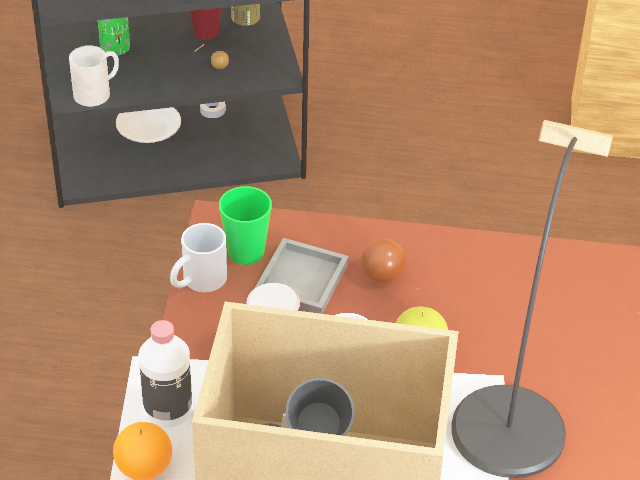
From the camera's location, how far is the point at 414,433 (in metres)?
2.10

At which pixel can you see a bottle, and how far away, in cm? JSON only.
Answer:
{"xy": [165, 377], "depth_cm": 204.6}

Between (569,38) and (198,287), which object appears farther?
(569,38)

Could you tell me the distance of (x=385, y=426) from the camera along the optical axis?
2.10 meters

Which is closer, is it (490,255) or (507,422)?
(507,422)

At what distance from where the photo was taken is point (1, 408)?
3.05 meters

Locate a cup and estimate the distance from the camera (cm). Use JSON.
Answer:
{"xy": [320, 407], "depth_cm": 199.1}

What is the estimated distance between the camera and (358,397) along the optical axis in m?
2.06

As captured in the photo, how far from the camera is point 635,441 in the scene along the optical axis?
212.0 centimetres

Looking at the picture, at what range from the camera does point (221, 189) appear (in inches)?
138.46

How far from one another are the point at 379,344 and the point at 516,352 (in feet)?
1.06

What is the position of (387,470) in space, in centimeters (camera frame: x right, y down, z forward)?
(8.0, 27.5, 185.3)

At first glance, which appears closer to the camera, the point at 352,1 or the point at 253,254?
the point at 253,254

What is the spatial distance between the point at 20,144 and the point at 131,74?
39.1 centimetres

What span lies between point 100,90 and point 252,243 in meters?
1.09

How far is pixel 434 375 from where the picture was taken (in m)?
2.01

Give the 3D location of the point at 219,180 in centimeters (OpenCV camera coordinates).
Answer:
(-22.7, -13.5, 351.3)

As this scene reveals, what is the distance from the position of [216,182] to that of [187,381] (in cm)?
146.5

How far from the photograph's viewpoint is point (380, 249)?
2285 millimetres
